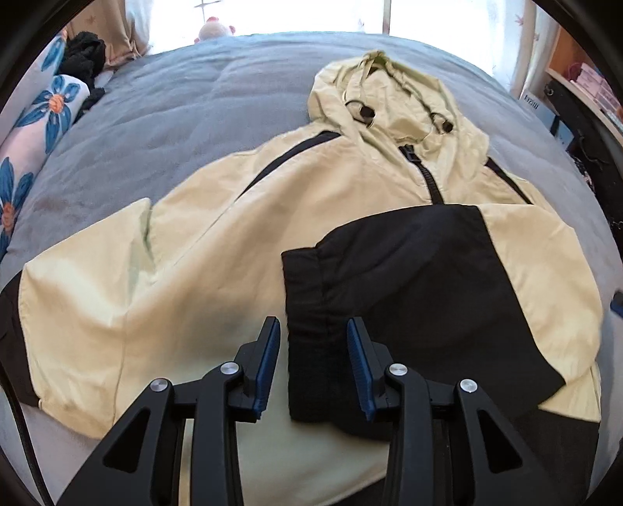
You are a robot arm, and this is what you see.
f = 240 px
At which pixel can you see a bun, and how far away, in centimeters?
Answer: not in this picture
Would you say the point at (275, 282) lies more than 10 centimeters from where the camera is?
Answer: yes
